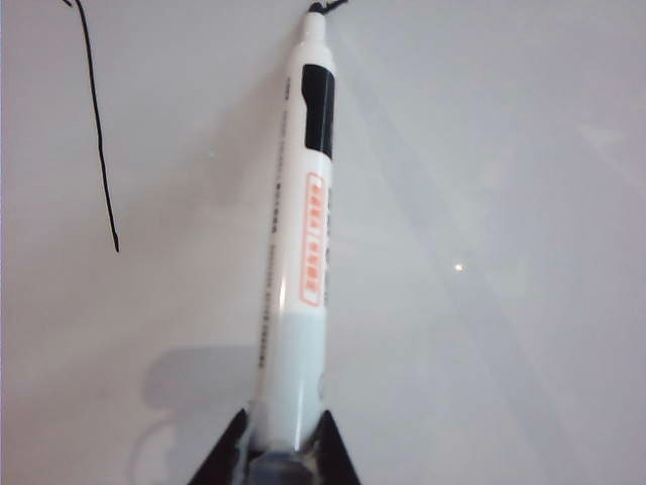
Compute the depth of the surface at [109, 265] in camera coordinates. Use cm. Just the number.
21
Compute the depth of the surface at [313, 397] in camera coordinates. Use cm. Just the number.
10
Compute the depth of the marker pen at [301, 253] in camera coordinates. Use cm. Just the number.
11
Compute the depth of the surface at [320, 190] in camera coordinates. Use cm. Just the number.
12
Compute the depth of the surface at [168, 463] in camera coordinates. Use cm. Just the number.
28
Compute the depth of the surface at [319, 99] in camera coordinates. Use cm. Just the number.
12
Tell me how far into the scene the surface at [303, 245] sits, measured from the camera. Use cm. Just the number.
11
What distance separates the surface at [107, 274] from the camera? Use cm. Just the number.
22
